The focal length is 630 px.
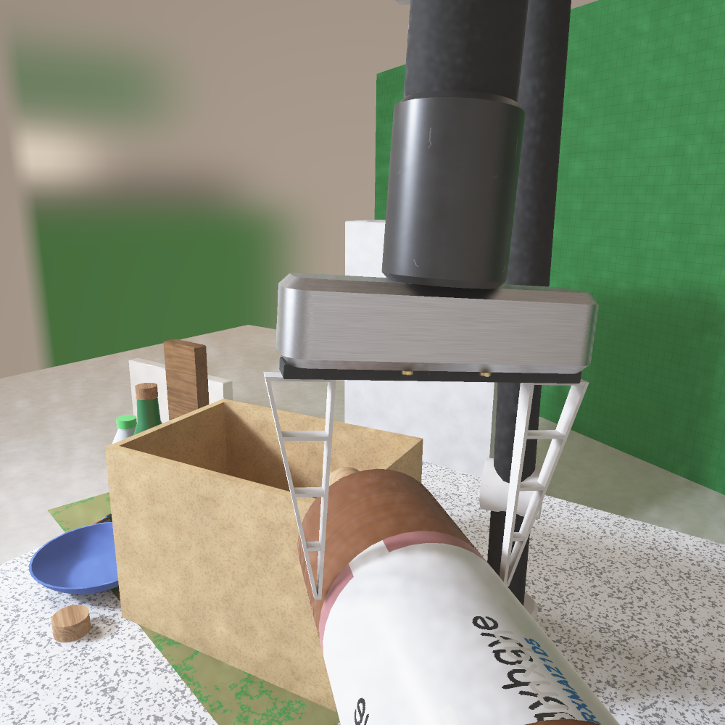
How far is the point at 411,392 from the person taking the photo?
2.41m

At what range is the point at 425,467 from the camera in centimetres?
118.1

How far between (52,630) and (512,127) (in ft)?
2.45

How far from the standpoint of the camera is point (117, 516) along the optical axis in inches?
28.18

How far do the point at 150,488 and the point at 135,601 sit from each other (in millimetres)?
160

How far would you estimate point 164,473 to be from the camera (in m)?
0.66

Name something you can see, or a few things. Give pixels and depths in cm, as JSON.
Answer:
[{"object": "bottle", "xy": [427, 618], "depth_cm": 22.5}]

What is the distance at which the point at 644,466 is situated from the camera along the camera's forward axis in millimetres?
3474

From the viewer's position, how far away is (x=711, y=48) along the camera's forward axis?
2953mm

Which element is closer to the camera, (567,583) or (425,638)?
(425,638)

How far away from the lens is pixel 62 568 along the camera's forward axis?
840mm

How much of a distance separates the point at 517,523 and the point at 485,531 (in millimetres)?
285

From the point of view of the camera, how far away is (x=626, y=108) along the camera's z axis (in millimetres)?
3396

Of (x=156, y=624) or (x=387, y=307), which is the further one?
(x=156, y=624)

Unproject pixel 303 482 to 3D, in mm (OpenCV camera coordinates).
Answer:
(-77, 157, 821)

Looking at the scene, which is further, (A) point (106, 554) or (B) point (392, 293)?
(A) point (106, 554)

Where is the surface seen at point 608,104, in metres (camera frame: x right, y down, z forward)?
(1.373, -1.437, 3.491)

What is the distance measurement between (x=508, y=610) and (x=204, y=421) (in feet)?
2.13
